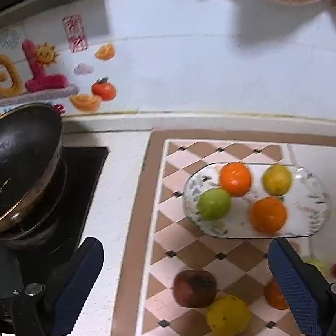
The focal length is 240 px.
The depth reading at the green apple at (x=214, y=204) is 37.7 centimetres.
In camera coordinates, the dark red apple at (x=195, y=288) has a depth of 29.1 centimetres.
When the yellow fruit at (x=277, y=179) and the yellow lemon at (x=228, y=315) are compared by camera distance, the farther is the yellow fruit.
